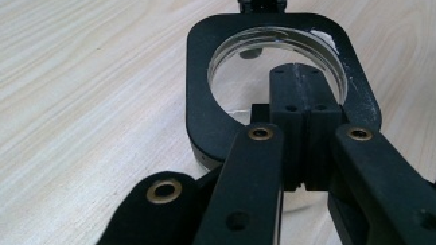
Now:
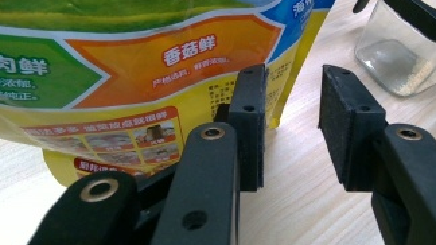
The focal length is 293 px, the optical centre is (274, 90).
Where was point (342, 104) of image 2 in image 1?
on the gripper
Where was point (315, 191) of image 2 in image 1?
out of view
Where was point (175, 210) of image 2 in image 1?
on the gripper
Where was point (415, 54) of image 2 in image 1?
hidden
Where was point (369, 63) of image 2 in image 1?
hidden
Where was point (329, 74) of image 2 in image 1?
on the gripper
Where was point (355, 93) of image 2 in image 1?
on the gripper
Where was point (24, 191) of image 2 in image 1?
out of view
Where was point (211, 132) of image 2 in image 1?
on the gripper
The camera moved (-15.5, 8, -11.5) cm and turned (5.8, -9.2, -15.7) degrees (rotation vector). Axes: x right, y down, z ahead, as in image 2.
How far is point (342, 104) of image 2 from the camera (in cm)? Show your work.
Same point in image 1: it moves with the camera, so can't triangulate
Depth ≈ 8.5 cm
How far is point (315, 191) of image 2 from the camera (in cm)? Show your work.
Same point in image 1: out of view, so can't triangulate
Depth ≈ 19.6 cm
